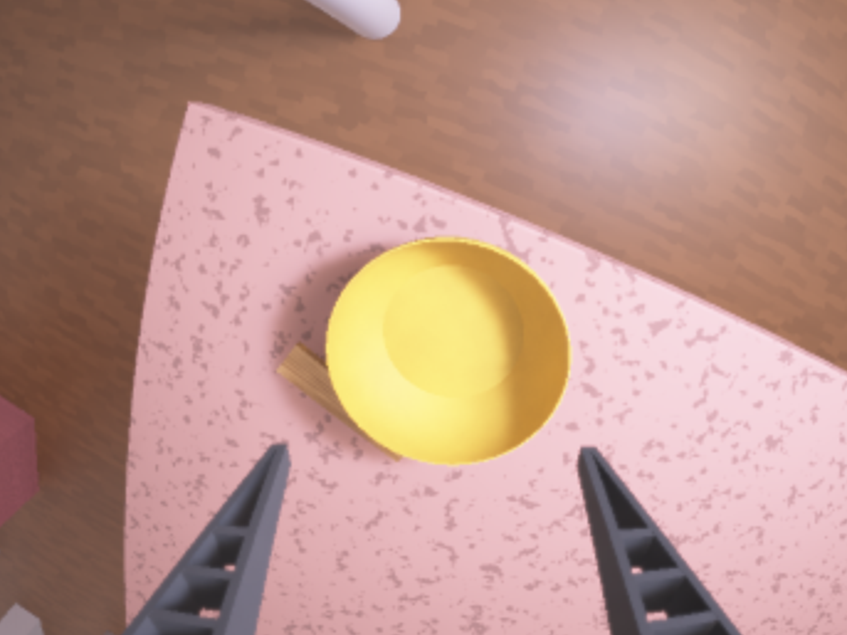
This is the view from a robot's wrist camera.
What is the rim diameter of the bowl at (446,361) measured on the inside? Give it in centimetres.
About 13.9 centimetres.
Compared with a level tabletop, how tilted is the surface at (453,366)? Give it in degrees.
About 0°.
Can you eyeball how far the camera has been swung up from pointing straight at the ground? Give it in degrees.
About 21°.
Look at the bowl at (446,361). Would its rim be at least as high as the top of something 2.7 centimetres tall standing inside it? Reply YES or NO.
YES.
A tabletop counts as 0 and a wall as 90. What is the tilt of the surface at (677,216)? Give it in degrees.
About 0°.
